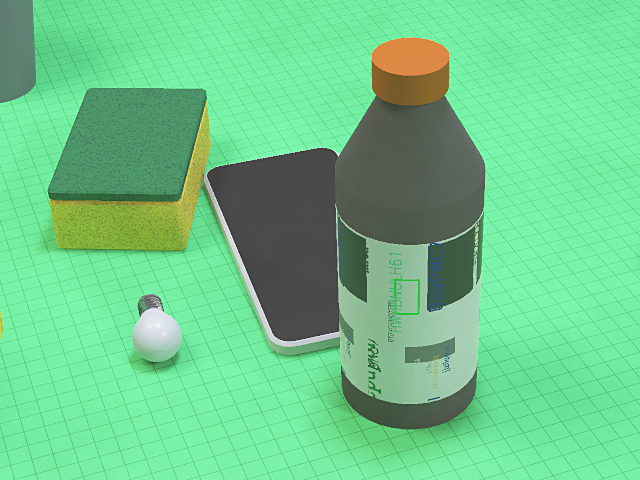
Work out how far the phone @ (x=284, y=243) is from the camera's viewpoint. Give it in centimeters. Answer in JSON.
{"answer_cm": 72.3}
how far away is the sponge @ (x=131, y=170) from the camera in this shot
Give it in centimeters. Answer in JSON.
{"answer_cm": 72.8}
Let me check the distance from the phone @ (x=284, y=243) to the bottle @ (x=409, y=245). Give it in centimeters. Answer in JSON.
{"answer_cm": 16.7}
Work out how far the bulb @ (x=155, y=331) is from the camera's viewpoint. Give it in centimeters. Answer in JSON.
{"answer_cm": 65.0}
